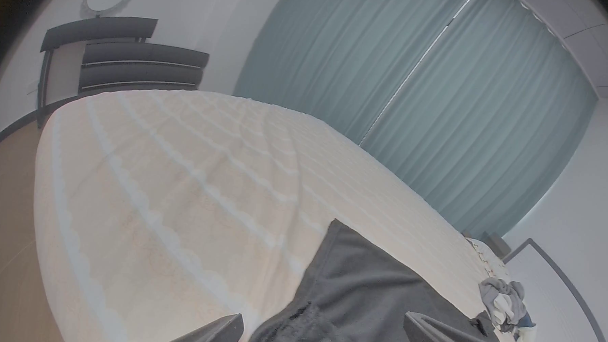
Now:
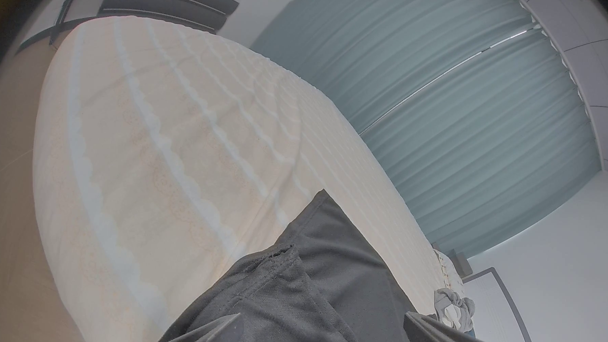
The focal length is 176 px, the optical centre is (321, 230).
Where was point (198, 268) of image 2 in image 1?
out of view
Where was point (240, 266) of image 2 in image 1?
[258, 337]
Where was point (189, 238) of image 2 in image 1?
[198, 318]
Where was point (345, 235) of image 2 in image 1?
[370, 261]
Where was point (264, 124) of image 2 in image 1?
[257, 166]
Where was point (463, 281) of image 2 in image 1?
[504, 261]
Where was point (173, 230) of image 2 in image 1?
[180, 313]
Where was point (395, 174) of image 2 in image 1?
[406, 173]
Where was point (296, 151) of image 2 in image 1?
[298, 185]
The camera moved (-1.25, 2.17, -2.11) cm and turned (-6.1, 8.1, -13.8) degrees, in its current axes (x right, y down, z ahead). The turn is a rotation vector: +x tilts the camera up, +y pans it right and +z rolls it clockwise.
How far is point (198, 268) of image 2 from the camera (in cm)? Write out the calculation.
Same point in image 1: out of view, so can't triangulate
Estimated depth: about 11.0 cm
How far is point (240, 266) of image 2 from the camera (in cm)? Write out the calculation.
Same point in image 1: (258, 337)
Lens distortion: too large to triangulate
Estimated depth: about 13.3 cm
